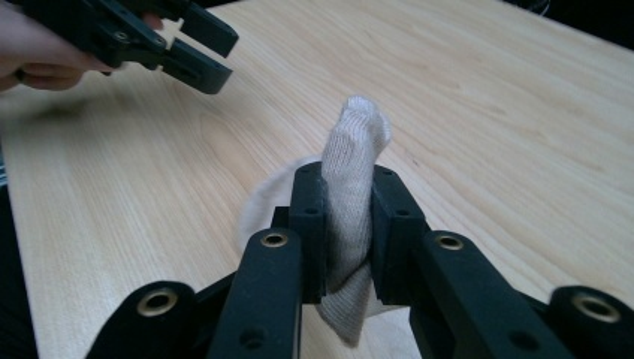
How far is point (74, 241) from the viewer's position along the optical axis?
196 millimetres

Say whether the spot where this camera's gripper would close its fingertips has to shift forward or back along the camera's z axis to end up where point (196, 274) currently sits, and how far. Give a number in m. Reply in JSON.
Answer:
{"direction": "forward", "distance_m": 0.072}

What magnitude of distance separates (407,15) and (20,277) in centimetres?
46.0

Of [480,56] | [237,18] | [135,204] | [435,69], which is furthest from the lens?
[237,18]

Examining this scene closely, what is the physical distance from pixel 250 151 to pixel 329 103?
0.09 metres

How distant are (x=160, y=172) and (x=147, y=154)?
2.4cm

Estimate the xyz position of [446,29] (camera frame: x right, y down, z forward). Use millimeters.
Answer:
(161, -186, 400)

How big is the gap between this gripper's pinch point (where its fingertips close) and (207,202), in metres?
0.13

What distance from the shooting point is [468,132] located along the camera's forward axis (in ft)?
0.90

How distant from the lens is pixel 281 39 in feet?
1.20

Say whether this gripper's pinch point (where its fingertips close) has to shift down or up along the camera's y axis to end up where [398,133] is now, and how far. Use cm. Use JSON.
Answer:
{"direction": "up", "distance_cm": 4.4}

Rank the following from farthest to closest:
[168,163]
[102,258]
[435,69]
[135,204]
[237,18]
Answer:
[237,18] > [435,69] > [168,163] > [135,204] > [102,258]

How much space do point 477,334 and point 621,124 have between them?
0.35 meters

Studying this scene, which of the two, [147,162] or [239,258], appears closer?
[239,258]

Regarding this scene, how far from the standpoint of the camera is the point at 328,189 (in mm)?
95

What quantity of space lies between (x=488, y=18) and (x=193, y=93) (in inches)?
15.26

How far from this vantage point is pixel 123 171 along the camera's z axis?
23.3 centimetres

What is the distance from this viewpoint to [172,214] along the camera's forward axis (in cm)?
21.0

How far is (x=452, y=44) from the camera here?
0.38 metres

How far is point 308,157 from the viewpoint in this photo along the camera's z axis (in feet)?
0.81

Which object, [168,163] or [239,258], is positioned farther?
[168,163]

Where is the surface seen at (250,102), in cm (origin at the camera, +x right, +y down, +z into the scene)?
(-5.9, -6.8, 29.0)

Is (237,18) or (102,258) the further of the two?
(237,18)

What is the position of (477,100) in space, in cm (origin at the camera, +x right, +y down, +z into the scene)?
(15.1, -7.3, 30.3)

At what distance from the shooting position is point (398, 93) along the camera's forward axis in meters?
0.31

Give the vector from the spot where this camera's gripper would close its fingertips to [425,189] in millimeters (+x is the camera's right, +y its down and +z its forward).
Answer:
(68, 1, 118)

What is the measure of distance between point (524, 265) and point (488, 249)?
0.02m
